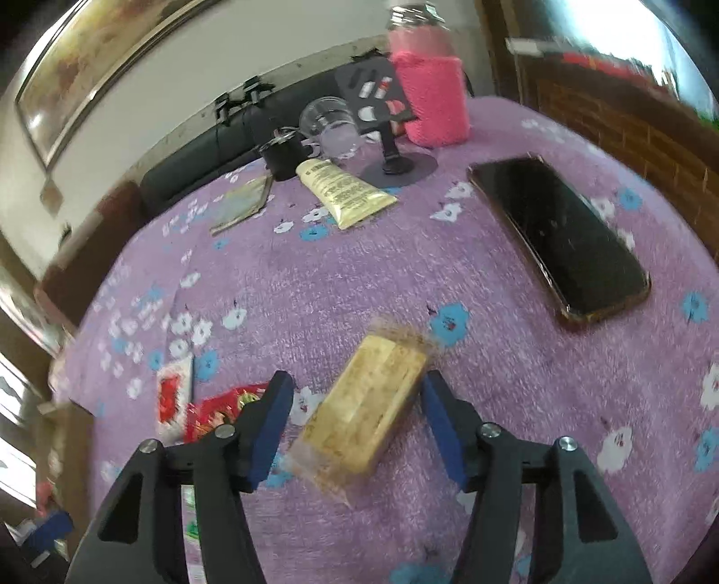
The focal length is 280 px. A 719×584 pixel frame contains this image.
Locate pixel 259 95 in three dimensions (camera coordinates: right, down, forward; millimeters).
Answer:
(-471, -998, 980)

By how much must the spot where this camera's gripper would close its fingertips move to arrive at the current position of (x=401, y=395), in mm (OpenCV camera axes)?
(18, 4, -13)

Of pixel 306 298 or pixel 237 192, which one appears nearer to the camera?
pixel 306 298

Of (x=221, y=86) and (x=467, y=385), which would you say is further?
(x=221, y=86)

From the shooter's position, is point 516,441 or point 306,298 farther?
point 306,298

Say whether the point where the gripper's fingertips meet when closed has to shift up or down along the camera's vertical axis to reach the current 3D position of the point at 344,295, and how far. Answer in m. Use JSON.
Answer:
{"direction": "up", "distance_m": 0.042}

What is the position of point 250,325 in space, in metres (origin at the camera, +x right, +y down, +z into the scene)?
(-0.076, 0.015, 0.184)

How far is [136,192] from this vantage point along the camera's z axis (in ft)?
4.07

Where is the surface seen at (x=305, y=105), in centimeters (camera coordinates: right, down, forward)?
(-23.6, -89.4, 99.6)

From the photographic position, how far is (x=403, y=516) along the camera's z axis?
89mm

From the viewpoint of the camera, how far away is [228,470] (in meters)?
0.06

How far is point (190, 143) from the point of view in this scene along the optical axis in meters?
1.07

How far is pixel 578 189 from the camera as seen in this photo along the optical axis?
15.2 cm

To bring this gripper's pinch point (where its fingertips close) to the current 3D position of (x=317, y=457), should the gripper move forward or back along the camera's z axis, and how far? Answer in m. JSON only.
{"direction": "back", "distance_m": 0.021}

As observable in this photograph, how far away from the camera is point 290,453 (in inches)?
4.51

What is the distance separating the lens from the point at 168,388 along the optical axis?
159mm

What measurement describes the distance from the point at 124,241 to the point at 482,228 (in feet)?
5.71

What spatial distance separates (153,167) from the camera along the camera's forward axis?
3.698 ft

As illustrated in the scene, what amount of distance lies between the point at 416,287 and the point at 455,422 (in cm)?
9.2

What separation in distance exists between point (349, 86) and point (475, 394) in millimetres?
269

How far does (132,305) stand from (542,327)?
0.44 meters

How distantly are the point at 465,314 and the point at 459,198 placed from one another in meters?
0.11

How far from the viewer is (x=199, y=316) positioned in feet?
0.69

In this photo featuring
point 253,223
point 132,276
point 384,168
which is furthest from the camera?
point 132,276

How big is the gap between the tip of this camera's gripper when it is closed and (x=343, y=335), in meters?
0.03

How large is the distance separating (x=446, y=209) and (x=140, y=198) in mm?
1739

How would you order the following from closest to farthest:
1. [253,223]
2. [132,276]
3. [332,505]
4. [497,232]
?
[332,505] < [497,232] < [253,223] < [132,276]
